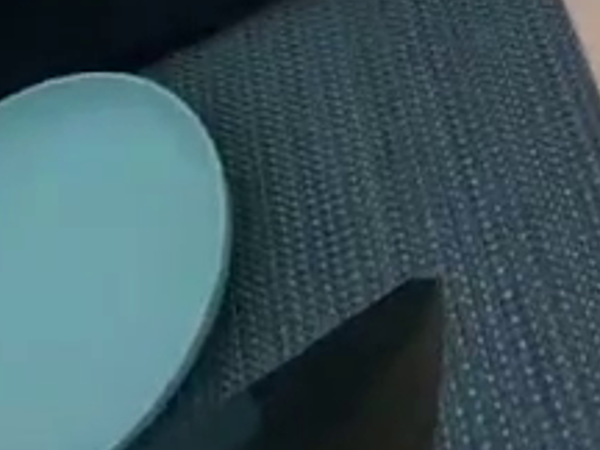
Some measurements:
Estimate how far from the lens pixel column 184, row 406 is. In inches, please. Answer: 15.8 inches
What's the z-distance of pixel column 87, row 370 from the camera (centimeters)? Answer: 42.4 centimeters
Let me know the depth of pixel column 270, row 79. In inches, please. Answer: 17.7 inches
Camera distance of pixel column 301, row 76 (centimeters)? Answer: 44.2 centimeters
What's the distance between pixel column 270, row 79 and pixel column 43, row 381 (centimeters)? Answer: 16.7 centimeters
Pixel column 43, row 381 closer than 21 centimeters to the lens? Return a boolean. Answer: false
